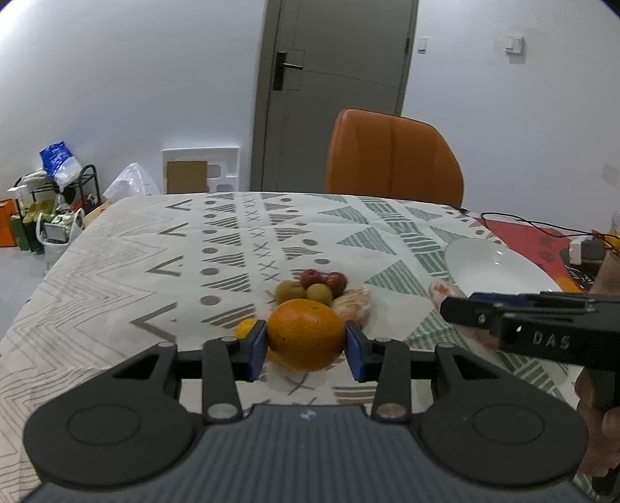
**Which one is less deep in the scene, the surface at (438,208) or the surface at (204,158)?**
the surface at (438,208)

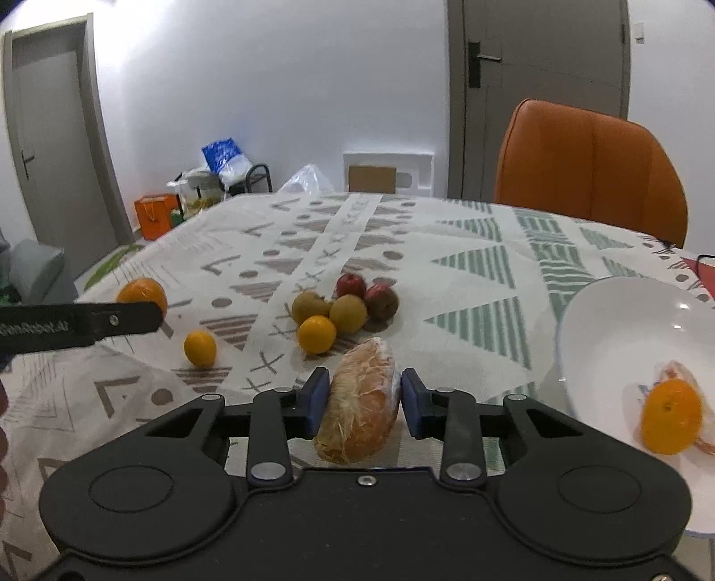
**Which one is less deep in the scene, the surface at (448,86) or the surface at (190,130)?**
the surface at (448,86)

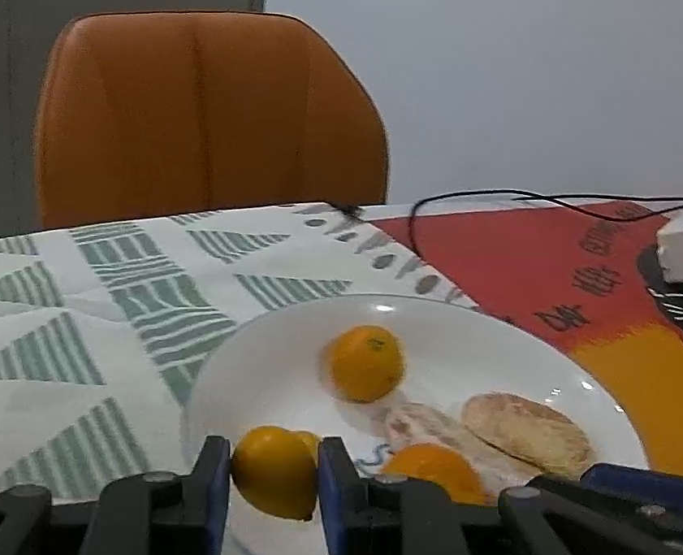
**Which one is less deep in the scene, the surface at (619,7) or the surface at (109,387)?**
the surface at (109,387)

